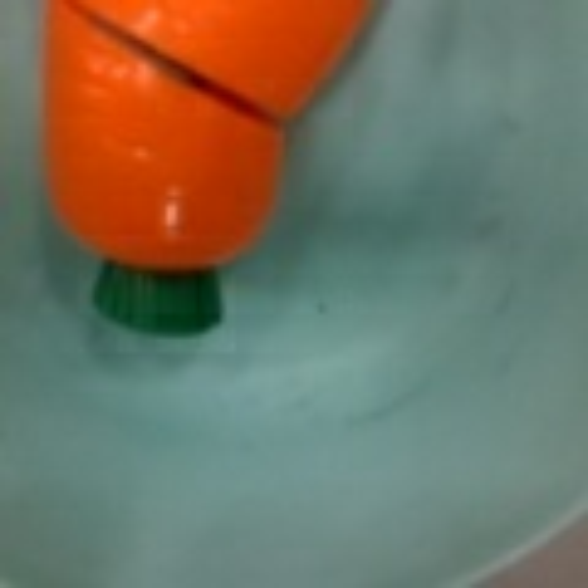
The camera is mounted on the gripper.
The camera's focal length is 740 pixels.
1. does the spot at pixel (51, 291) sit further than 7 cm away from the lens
Yes
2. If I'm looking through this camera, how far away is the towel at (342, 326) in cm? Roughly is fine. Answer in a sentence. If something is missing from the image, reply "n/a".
n/a
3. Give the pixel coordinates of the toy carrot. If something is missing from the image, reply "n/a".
(183, 124)
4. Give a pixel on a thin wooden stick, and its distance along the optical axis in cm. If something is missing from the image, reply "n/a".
n/a
